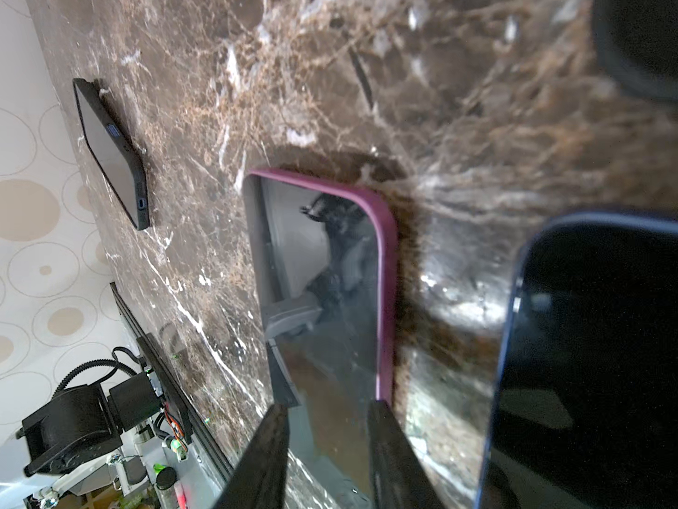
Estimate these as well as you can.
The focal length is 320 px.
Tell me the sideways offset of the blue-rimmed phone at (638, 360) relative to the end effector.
5.1 cm right
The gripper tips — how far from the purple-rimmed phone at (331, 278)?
4.0 cm
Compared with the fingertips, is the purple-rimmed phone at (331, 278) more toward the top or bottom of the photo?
top
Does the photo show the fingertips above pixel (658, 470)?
yes
